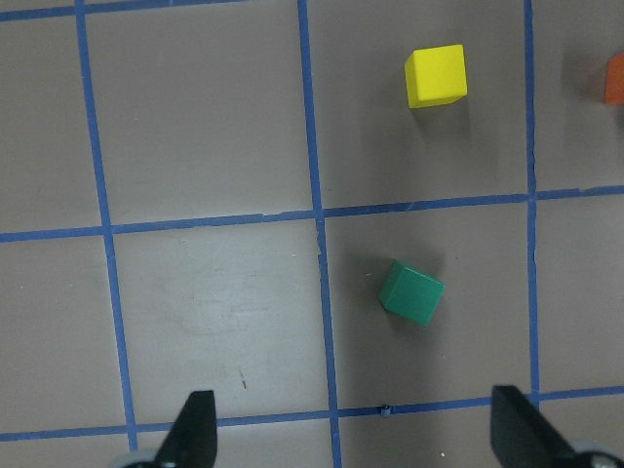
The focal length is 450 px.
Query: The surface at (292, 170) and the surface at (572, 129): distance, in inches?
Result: 12.4 in
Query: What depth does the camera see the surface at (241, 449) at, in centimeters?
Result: 53.8 cm
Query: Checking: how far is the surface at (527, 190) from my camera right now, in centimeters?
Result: 50.8 cm
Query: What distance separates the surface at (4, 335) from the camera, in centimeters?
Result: 52.0 cm
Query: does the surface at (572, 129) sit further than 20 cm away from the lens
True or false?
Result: True
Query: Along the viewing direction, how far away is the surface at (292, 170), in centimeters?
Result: 50.3 cm
